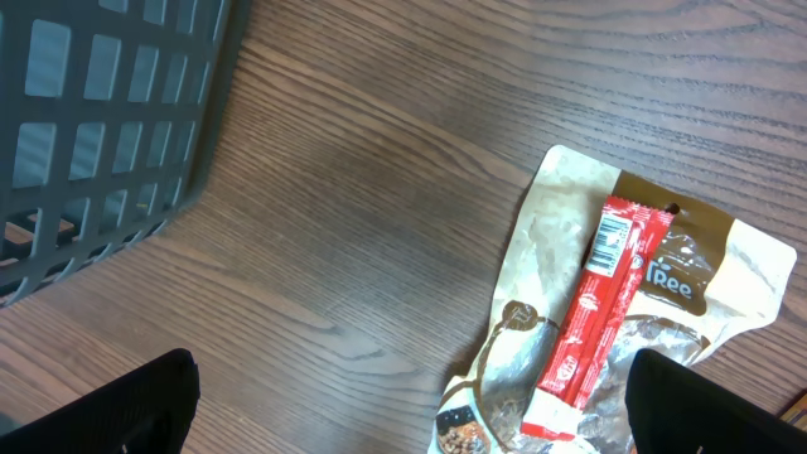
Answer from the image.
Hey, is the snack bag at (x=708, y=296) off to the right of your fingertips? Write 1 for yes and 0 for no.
1
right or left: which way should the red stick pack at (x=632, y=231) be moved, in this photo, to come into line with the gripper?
Left
